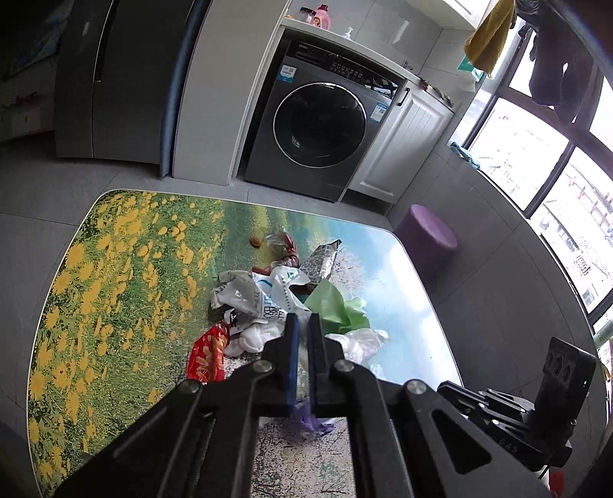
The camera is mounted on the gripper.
Q: For the log: distance between the spot at pixel (x=438, y=289) and the spot at pixel (x=438, y=126) in m?
A: In the real scene, the spot at pixel (x=438, y=289) and the spot at pixel (x=438, y=126) are separated by 0.972 meters, point to point.
Q: From where this photo was taken, how far away is the spot at pixel (x=215, y=264) in m?
A: Along the camera's viewing axis, the spot at pixel (x=215, y=264) is 0.279 meters out.
Q: Is the spot at pixel (x=148, y=242) nearer to the point the photo was taken from than the spot at pixel (x=438, y=289)?
A: Yep
Q: At what distance from the camera does the spot at pixel (x=438, y=126) appear in m?
A: From where the picture was taken, the spot at pixel (x=438, y=126) is about 1.094 meters away.
Q: farther from camera: the spot at pixel (x=236, y=334) or the spot at pixel (x=265, y=176)?
A: In terms of distance to the camera, between the spot at pixel (x=236, y=334) and the spot at pixel (x=265, y=176) the larger belongs to the spot at pixel (x=265, y=176).
Q: Estimate the distance between the camera and the spot at pixel (x=270, y=195). I need it in m.
A: The spot at pixel (x=270, y=195) lies at roughly 1.256 meters from the camera.
